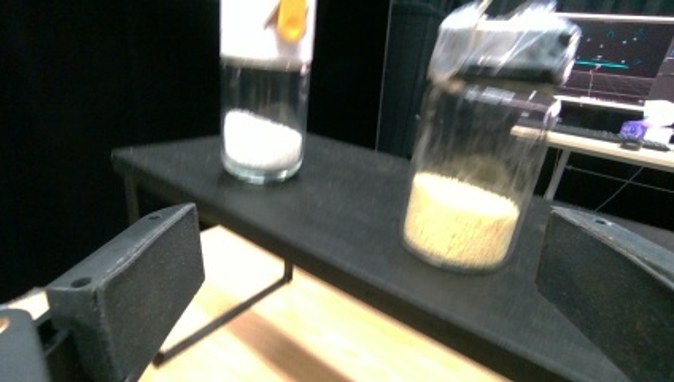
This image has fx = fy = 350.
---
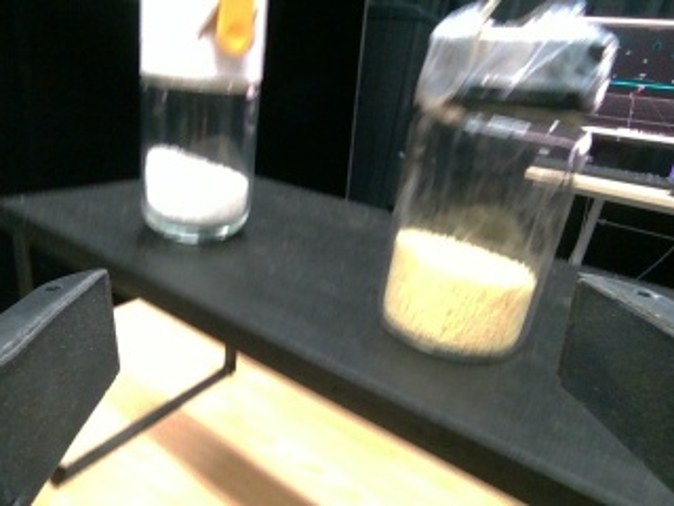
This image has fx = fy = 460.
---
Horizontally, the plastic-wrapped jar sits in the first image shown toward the right.
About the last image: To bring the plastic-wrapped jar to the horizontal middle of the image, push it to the left.
